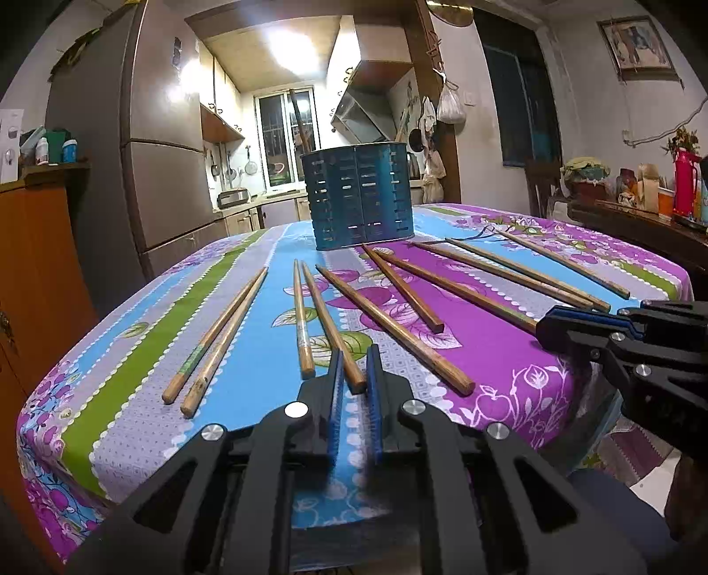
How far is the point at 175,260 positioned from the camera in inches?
30.04

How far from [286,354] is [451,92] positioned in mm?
1621

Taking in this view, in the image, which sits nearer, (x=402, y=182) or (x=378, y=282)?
(x=378, y=282)

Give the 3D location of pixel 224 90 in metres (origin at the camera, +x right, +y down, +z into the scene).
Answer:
(-1.277, -1.982, 1.874)

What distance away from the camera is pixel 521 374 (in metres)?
0.103

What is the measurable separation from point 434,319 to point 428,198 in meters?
1.532

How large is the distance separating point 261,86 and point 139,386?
149.96 inches

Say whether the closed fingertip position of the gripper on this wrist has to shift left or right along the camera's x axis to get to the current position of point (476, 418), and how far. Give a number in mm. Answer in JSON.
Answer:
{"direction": "right", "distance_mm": 47}

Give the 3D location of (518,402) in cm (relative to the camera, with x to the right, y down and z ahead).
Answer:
(6.7, 4.5, 9.0)

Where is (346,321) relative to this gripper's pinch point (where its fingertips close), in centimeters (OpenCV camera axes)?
(-0.6, -1.6, 5.0)

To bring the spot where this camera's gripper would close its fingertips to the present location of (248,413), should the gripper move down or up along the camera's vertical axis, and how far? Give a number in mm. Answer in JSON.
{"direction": "down", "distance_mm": 20}

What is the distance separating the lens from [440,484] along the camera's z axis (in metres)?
0.049

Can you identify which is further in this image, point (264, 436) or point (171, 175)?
point (171, 175)

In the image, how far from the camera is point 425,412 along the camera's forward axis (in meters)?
0.075

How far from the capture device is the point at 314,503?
2.79 inches

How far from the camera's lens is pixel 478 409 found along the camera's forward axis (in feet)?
0.303

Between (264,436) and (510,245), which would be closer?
(264,436)

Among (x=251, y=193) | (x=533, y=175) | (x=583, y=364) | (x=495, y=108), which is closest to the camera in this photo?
(x=583, y=364)

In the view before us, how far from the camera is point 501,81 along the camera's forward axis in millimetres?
1227

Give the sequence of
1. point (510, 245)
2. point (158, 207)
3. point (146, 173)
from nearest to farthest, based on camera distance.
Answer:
point (510, 245)
point (146, 173)
point (158, 207)

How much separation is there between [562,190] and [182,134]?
2.357 metres

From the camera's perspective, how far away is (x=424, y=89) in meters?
1.302

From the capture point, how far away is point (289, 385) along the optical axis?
126 millimetres

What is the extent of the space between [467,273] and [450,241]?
0.378 feet

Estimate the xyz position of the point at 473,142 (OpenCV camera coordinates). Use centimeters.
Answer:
(69.5, -88.4, 130.8)

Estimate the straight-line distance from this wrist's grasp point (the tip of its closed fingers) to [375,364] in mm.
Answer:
24
